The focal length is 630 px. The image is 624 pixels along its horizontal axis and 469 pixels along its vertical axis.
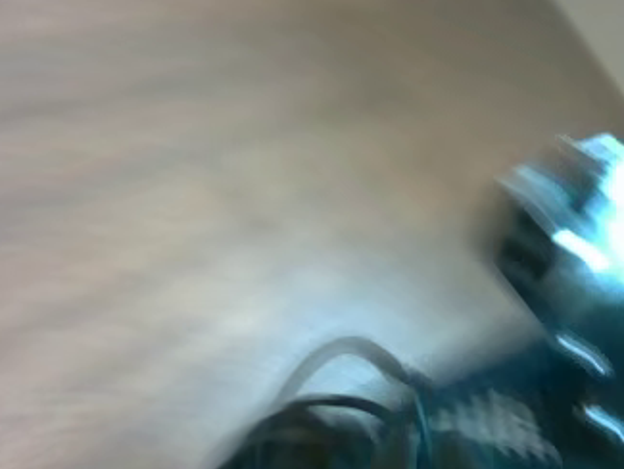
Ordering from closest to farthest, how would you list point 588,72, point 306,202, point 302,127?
point 306,202 → point 302,127 → point 588,72

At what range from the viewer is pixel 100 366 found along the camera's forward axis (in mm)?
307

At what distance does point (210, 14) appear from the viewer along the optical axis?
449mm

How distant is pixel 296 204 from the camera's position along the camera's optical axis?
1.322 ft

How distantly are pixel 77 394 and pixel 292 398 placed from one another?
102mm

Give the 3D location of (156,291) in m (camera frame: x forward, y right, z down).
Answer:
(0.336, -0.076, 0.029)

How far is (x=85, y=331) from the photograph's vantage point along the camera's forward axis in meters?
0.311

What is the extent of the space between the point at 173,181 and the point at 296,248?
0.079 m

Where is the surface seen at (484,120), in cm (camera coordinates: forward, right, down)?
(54.9, 15.7, -10.4)

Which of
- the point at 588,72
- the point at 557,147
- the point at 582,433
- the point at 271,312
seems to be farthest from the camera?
the point at 588,72

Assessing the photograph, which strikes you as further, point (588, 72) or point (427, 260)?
point (588, 72)

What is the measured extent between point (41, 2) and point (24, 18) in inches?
0.67

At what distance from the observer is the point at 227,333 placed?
13.45 inches

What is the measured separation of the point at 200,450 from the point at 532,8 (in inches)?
24.79

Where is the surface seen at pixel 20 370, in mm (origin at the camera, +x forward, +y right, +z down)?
(292, -122, 58)

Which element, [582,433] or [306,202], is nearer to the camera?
[582,433]

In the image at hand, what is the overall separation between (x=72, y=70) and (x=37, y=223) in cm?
10.1

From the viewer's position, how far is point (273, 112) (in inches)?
17.05

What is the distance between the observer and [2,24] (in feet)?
1.222

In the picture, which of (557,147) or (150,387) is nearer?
(150,387)

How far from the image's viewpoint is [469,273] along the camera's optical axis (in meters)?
0.446

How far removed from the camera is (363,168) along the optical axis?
447mm
